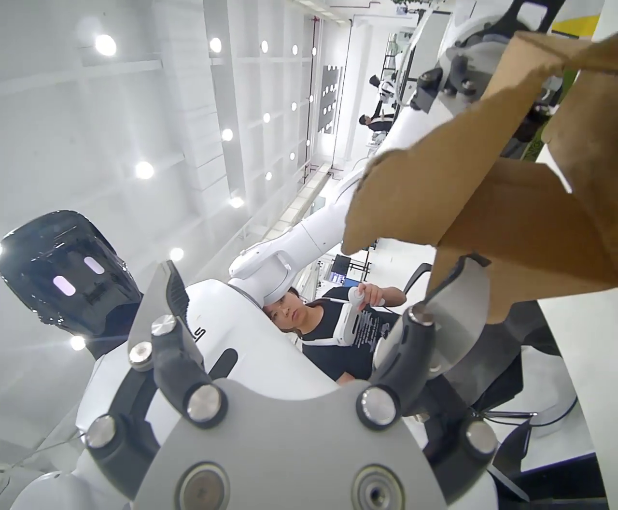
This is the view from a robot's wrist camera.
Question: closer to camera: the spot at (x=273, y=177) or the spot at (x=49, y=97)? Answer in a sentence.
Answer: The closer one is the spot at (x=49, y=97).

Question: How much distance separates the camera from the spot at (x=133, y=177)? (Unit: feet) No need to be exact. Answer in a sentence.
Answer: The camera is 12 ft from the spot at (x=133, y=177).

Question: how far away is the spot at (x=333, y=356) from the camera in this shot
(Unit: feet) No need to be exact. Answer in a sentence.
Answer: It's roughly 3 ft from the lens.

